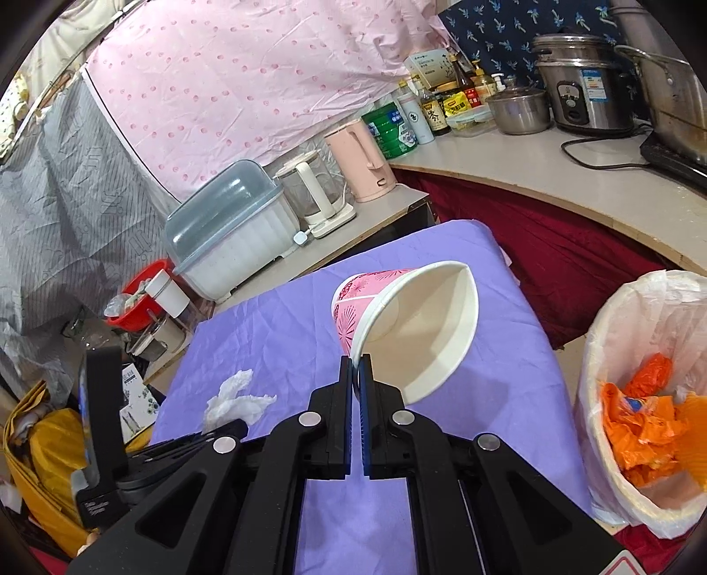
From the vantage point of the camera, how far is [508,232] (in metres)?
0.584

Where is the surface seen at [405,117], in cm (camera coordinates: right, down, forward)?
(16.8, -60.5, 76.9)

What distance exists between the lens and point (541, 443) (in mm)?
162

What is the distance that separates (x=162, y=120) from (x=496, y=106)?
1009 millimetres

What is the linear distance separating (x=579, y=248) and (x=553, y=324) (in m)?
0.321

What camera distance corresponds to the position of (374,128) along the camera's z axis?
0.774m

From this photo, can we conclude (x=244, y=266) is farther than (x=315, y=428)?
Yes

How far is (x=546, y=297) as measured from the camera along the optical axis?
0.581 meters

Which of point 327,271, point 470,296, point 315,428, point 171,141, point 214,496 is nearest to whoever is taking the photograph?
point 214,496

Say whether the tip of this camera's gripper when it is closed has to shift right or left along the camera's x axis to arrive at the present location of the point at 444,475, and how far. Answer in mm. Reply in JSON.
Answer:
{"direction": "right", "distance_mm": 21}

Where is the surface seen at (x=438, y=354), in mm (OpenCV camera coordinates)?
(51, 35, 161)

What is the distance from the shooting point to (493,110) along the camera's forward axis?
21.55 inches

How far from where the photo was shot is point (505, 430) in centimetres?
18.8

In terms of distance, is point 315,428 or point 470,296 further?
point 470,296

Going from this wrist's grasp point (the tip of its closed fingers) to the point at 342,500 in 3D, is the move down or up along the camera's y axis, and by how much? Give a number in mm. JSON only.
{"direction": "down", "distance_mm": 150}

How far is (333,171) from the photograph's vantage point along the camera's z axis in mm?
873

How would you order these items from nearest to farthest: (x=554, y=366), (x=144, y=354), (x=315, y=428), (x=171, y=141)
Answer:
1. (x=315, y=428)
2. (x=554, y=366)
3. (x=171, y=141)
4. (x=144, y=354)

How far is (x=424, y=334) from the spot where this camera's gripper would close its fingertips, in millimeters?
60

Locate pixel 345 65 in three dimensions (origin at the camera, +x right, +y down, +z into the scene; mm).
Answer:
(-36, -804, 699)

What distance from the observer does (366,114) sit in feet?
2.514

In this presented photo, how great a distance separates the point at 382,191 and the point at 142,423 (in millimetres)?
1116

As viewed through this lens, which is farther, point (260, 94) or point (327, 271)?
point (260, 94)

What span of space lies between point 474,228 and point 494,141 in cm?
37.8

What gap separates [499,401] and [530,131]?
68.6 centimetres

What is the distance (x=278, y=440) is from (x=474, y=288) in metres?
0.129

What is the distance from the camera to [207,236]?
0.675 meters

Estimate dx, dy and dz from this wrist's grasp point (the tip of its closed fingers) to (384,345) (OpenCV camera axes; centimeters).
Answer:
(1.7, -0.6, 4.6)
